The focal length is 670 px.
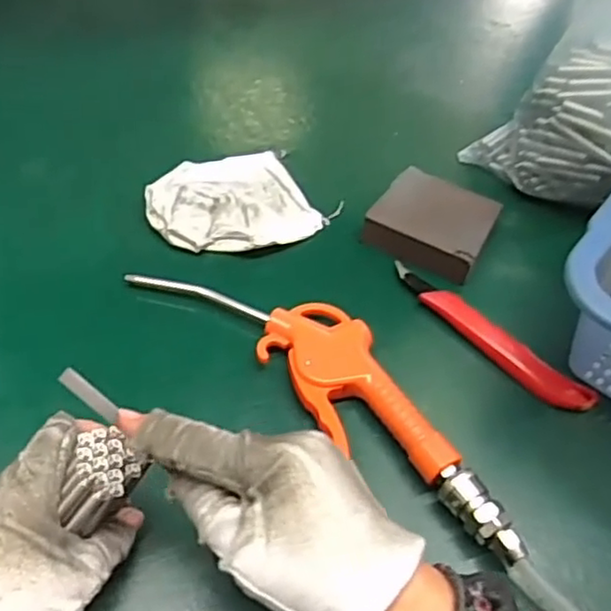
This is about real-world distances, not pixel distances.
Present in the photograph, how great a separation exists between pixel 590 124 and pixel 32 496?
42.6cm

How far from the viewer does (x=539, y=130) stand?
503 mm

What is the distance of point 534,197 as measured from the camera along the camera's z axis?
1.759 feet

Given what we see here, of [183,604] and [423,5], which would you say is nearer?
[183,604]

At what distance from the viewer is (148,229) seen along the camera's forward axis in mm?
473

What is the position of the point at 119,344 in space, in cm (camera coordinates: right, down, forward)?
(-11.9, 2.5, 42.4)

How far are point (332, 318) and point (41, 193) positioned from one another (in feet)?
0.787

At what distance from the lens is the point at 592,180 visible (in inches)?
19.43

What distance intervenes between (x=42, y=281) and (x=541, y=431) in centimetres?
33.7

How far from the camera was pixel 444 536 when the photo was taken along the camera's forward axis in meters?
0.365

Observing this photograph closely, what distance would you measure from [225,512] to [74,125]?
0.385m

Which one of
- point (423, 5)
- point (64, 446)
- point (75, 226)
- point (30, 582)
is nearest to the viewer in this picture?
point (30, 582)

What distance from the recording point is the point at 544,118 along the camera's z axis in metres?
0.496

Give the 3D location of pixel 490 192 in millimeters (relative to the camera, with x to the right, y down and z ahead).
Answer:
(155, -95, 566)

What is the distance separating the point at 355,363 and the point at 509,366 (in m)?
0.105

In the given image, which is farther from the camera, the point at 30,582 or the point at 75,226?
the point at 75,226

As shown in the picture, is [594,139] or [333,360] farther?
[594,139]

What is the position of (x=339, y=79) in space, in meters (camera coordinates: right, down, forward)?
(0.031, -0.212, 0.627)

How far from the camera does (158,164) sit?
20.12 inches

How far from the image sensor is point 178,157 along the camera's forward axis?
0.518 m

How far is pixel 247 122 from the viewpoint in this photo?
560 millimetres

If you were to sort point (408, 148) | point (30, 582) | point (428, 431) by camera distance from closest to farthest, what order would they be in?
point (30, 582)
point (428, 431)
point (408, 148)

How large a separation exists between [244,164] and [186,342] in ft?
0.554
